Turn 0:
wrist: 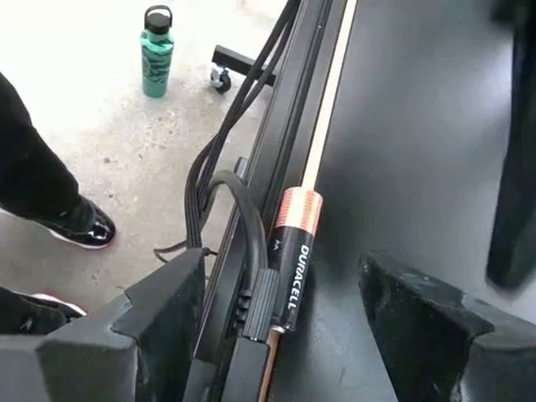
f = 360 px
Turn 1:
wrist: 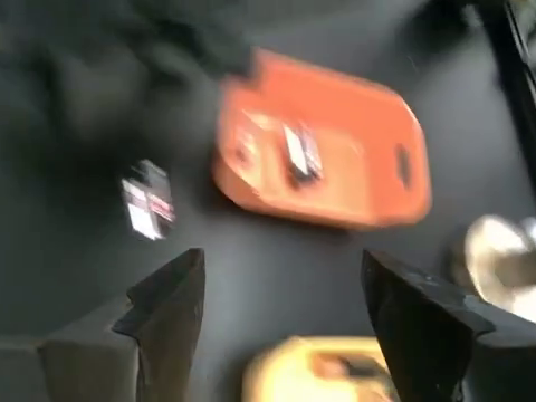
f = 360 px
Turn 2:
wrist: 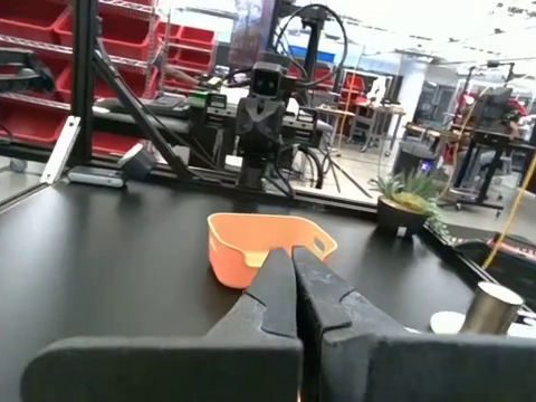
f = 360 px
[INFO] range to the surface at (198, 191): 0.780 metres
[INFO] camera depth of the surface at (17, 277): 0.387 metres
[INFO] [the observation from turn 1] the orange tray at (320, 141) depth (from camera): 0.316 metres
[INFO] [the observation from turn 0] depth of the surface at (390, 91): 0.181 metres
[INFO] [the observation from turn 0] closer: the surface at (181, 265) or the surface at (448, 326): The surface at (448, 326)
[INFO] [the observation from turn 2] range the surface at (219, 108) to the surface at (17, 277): 0.383 metres
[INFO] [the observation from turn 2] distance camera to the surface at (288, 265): 0.092 metres
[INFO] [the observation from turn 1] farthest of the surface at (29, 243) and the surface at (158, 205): The surface at (158, 205)
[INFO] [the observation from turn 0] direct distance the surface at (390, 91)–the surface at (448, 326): 0.140 metres
